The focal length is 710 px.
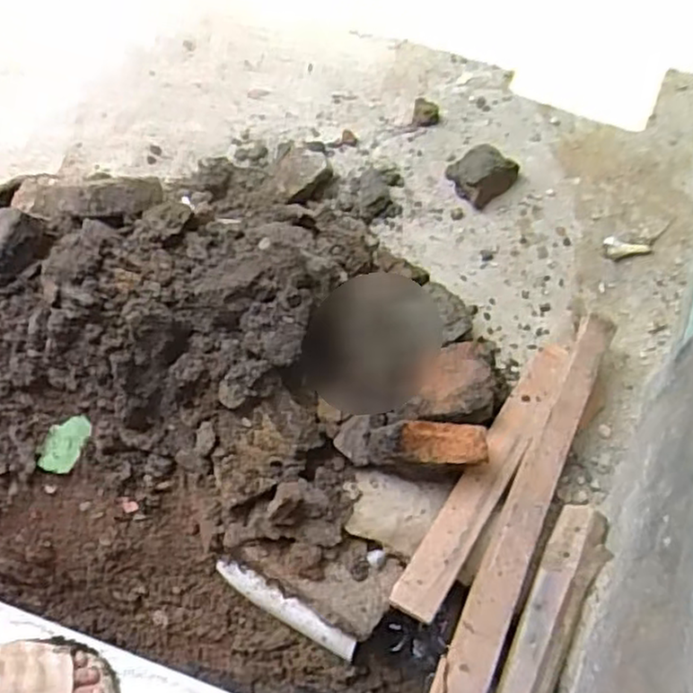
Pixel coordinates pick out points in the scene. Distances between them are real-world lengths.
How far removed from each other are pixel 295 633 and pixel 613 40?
143.2 centimetres

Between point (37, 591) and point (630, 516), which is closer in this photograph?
point (630, 516)

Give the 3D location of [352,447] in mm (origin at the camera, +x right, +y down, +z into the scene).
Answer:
(8, 131, 930)

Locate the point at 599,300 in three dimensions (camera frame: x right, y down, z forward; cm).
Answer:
(38.2, -7.0, 108.1)

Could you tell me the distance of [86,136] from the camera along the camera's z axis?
127.2cm

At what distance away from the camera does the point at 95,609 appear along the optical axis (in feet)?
3.426

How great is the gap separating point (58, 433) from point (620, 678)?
0.742m

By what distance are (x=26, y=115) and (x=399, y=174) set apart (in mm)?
692

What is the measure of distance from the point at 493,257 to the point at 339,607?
0.580m

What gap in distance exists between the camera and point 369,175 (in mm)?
1224

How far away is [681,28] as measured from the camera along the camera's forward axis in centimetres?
151.5

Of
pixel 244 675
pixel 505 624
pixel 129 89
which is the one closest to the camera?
pixel 505 624

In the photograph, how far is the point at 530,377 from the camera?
3.240ft

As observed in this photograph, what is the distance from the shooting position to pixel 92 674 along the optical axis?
892 millimetres

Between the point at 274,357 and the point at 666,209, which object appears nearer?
the point at 274,357

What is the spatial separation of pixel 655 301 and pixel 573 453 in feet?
0.931

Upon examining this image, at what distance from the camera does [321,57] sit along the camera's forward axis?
1395mm

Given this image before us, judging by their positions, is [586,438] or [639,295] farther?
[639,295]

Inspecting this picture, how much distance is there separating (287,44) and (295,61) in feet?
0.317

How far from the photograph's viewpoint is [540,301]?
1086mm

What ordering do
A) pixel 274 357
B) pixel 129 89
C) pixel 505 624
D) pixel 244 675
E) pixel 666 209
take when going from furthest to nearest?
pixel 129 89 → pixel 666 209 → pixel 244 675 → pixel 274 357 → pixel 505 624

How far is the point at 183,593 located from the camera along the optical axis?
101.0 centimetres

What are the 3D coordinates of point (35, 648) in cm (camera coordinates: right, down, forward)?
(-38.8, 37.7, 89.2)
